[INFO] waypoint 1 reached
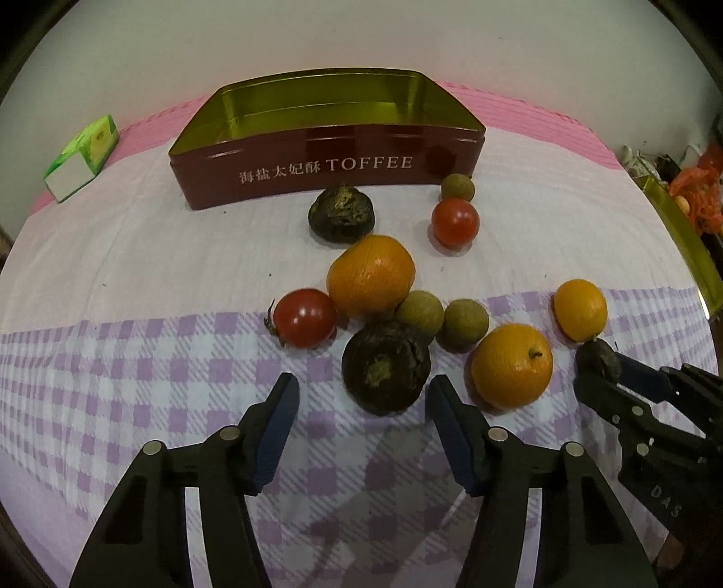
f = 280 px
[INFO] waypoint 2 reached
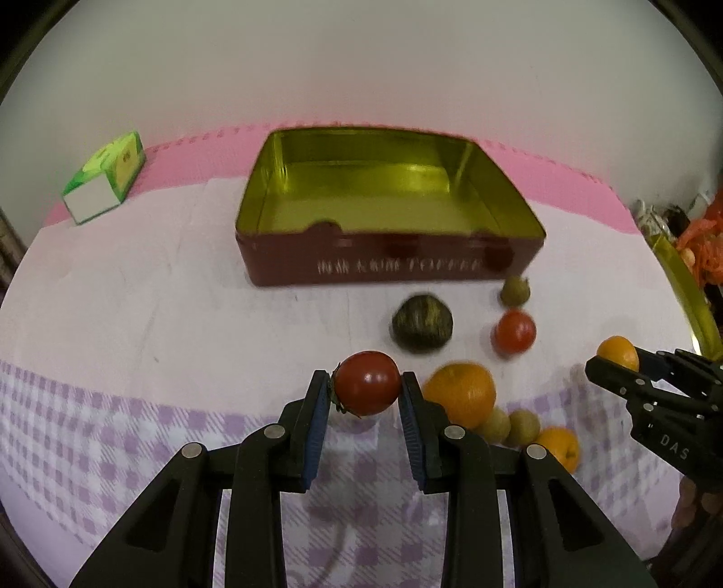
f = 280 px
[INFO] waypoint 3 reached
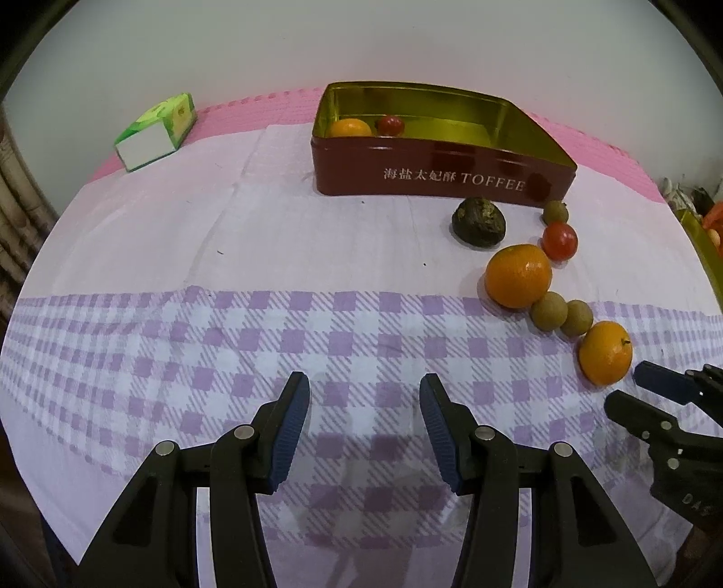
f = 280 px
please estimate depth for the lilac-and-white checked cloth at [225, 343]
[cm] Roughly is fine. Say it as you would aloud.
fourteen centimetres

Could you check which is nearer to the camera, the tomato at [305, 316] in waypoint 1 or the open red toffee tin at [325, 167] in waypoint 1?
the tomato

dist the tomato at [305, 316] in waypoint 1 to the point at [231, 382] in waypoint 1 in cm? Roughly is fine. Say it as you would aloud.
five centimetres

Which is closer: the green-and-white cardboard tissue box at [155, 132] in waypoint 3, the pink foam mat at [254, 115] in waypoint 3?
the green-and-white cardboard tissue box

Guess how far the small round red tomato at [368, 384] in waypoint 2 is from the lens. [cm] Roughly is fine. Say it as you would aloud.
ten centimetres

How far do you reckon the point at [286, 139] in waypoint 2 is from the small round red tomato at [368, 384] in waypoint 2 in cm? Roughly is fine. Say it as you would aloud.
twenty-seven centimetres

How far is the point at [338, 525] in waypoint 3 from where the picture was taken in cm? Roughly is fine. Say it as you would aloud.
ten centimetres

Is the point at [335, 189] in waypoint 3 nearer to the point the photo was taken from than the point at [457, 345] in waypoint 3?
no

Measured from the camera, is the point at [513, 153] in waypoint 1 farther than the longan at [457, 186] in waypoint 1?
yes

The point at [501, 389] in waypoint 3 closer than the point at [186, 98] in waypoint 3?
yes

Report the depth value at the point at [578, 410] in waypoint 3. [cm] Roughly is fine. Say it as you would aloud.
twelve centimetres

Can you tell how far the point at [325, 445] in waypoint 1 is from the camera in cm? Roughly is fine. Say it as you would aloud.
eleven centimetres

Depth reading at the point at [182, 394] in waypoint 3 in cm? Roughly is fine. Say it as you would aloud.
thirteen centimetres

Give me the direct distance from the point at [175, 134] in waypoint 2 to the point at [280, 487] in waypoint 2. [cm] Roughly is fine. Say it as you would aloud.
fifty-two centimetres

